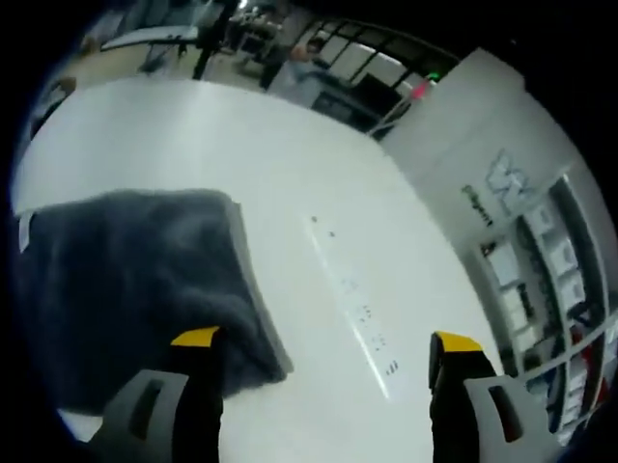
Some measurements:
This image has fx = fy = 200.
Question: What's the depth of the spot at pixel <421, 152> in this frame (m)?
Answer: 2.172 m

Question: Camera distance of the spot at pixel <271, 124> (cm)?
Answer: 39.8 cm

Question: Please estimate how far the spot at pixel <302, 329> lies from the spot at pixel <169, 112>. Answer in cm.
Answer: 41.6 cm

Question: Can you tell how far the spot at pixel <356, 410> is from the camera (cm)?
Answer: 15.9 cm

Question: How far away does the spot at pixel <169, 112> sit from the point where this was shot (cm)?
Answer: 23.9 cm

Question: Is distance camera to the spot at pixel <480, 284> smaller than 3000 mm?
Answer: Yes

